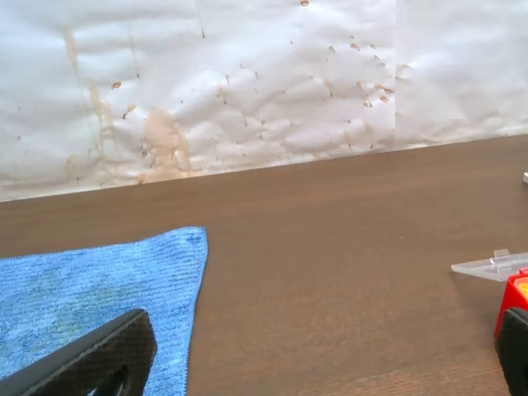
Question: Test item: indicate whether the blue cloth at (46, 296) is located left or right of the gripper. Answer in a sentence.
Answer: That's left.

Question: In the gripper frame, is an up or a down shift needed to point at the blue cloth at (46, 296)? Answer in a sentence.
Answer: The gripper should go down.

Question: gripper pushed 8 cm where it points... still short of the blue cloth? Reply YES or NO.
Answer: YES

